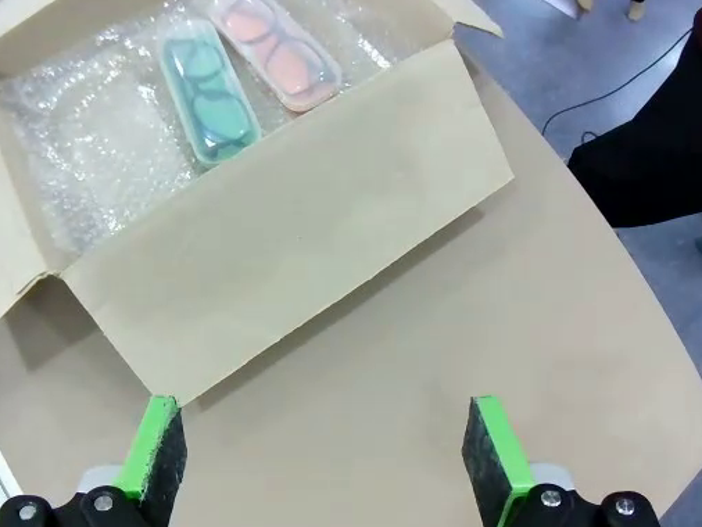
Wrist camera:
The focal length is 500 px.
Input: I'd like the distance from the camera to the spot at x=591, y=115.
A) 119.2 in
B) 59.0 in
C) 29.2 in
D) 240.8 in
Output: B
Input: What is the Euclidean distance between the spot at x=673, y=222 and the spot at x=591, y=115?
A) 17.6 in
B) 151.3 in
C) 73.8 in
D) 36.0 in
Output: A
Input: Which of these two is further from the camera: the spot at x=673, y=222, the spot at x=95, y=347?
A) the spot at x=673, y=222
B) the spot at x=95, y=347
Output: A
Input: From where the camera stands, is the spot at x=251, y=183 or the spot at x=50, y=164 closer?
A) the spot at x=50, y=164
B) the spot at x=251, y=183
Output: B
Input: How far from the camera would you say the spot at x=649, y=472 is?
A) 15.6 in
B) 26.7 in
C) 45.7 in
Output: A
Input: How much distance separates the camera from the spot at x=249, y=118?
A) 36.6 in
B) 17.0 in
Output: B
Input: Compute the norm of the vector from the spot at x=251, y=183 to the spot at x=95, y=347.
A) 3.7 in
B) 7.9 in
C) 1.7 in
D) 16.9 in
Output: B
